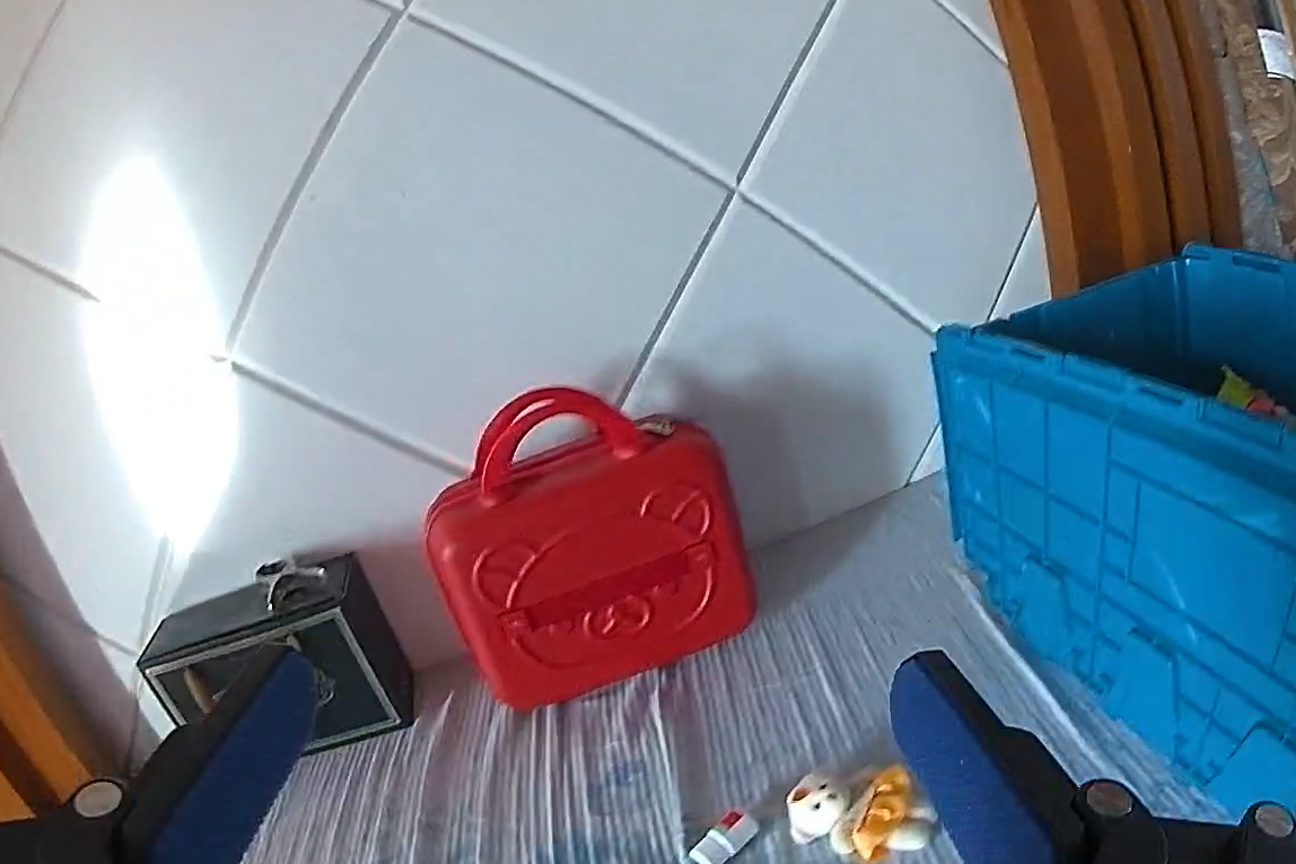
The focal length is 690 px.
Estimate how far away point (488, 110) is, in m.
0.66
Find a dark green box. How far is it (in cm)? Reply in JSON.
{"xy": [356, 683], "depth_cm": 67.7}
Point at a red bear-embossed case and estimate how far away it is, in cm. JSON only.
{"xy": [587, 569], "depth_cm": 62.4}
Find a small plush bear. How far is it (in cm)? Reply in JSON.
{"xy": [859, 811], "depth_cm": 42.7}
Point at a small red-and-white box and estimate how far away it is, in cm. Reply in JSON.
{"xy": [721, 841], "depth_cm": 45.0}
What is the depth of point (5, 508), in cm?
64.0
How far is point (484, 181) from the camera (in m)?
0.68
